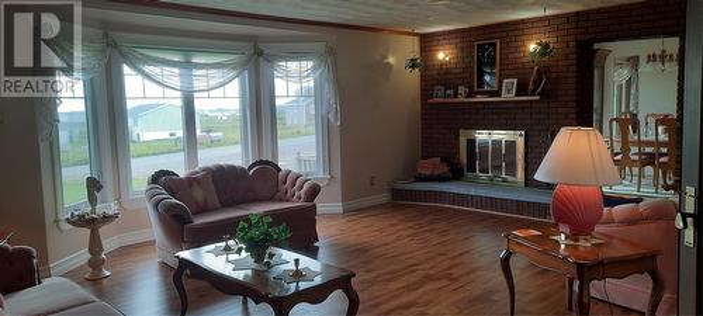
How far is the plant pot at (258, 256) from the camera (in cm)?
307.8
